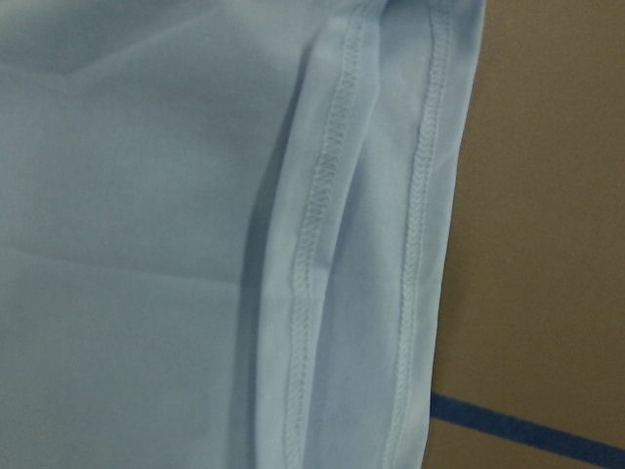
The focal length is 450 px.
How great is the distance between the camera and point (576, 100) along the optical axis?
192mm

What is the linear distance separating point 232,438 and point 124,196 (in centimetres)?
9.6

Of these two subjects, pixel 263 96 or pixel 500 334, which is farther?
pixel 500 334

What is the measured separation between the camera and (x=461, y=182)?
18.3 centimetres

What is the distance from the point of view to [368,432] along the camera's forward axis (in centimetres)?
17.2

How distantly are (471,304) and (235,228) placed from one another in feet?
0.327

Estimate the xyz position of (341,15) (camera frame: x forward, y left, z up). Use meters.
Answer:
(0.173, -0.011, 0.083)

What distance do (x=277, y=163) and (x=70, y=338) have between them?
9.5 centimetres

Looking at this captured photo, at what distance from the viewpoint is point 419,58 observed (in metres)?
0.177

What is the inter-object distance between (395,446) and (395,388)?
2.3 cm

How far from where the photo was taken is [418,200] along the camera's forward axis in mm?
178

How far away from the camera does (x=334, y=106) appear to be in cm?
17.1

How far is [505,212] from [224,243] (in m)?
0.115

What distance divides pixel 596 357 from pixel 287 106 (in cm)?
16.8

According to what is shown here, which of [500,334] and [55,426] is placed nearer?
[55,426]

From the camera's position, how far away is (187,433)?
162 mm

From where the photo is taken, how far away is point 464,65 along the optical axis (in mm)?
178

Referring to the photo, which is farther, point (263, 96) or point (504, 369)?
point (504, 369)

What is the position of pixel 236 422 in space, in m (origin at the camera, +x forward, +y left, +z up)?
(0.166, 0.028, -0.070)

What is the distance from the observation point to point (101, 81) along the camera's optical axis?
0.516 ft

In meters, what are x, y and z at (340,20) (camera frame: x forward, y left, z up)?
(0.172, -0.010, 0.081)
